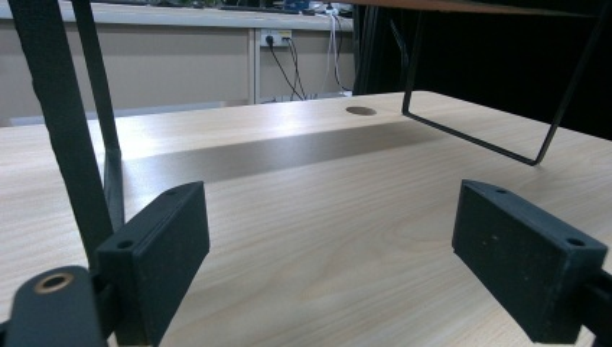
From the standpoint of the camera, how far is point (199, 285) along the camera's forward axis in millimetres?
174

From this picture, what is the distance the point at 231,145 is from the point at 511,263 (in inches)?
12.55

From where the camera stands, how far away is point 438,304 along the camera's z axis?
174 millimetres

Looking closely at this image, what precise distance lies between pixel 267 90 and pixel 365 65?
1.670 feet

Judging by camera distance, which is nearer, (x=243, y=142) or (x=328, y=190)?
(x=328, y=190)

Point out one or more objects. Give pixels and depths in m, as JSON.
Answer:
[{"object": "table", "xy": [325, 239], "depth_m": 0.219}]

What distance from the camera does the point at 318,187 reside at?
0.287 m

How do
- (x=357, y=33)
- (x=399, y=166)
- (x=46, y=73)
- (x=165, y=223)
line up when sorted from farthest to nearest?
(x=357, y=33) → (x=399, y=166) → (x=46, y=73) → (x=165, y=223)

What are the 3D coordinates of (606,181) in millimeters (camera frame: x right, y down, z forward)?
(334, 9, 344)

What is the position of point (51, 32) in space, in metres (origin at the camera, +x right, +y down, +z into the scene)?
(-0.077, -0.043, 0.094)

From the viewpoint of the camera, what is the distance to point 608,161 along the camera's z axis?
1.314 ft

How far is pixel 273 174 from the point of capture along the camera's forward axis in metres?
0.302

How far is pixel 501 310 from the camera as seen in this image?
0.171 m

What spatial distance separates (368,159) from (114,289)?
31.0 cm

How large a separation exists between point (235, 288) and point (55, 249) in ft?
0.385

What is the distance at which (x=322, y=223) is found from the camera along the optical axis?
0.236 meters

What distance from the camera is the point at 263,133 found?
0.402 m
